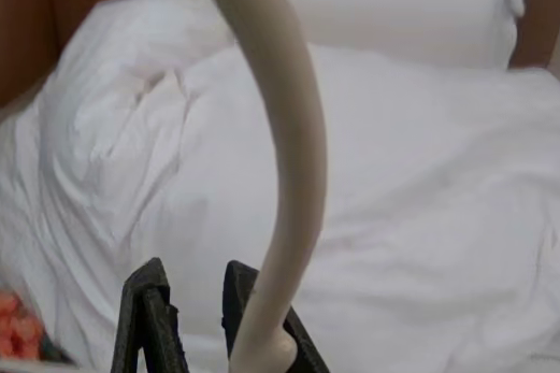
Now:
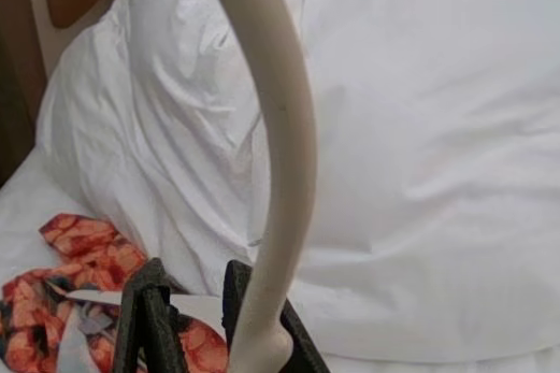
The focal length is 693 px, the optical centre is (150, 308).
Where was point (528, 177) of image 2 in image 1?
[354, 286]
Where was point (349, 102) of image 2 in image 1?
[211, 212]
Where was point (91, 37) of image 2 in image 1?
[14, 125]
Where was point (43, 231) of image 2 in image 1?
out of view
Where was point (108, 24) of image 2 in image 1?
[28, 115]
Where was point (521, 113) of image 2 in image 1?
[352, 231]
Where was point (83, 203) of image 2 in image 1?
out of view
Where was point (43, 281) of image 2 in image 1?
out of view
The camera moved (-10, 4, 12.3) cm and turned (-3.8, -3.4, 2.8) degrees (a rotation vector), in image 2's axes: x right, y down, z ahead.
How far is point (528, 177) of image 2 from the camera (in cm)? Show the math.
In image 1: (354, 286)
Lens distortion: small
With the camera's turn undone = (354, 286) rotated by (3.8, 3.4, -2.8) degrees = (398, 228)
Shift in x = 398 - 528 = -130 px
Pixels from centre = 398 - 150 = 248 px
Depth = (focal length * move right - pixels from centre * move ahead) / shift = (693 * (-10) - 248 * 12.3) / (-130) = (-6930 - 3050.4) / (-130) = -9980.4 / (-130) = 76.8 cm
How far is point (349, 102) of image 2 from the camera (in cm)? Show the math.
In image 1: (211, 212)
Lens distortion: small
With the camera's turn undone = (211, 212) rotated by (3.8, 3.4, -2.8) degrees = (248, 160)
Shift in x = 248 - 349 = -101 px
Pixels from centre = 248 - 150 = 98 px
Depth = (focal length * move right - pixels from centre * move ahead) / shift = (693 * (-10) - 98 * 12.3) / (-101) = (-6930 - 1205.4) / (-101) = -8135.4 / (-101) = 80.5 cm
